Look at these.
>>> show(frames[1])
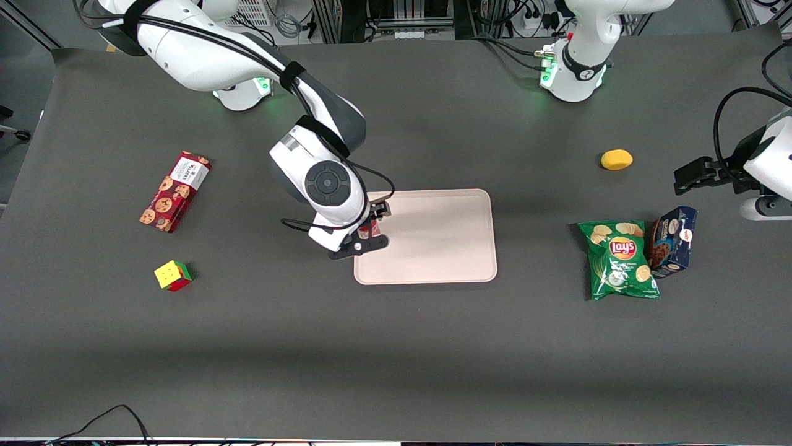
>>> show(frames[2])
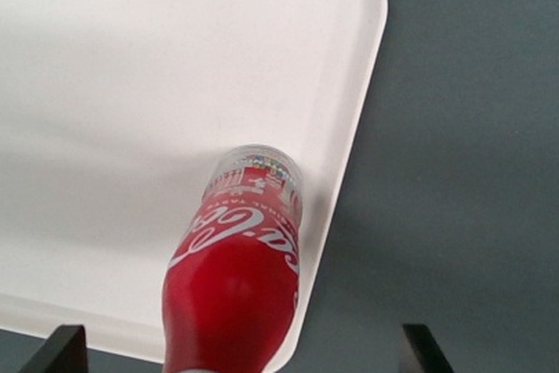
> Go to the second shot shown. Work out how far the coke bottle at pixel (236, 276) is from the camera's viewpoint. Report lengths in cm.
18.0 cm.
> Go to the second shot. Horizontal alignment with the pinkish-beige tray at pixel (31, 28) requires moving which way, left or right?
Left.
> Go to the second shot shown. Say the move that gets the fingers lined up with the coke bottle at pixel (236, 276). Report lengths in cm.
Left 0.2 cm and up 0.8 cm.
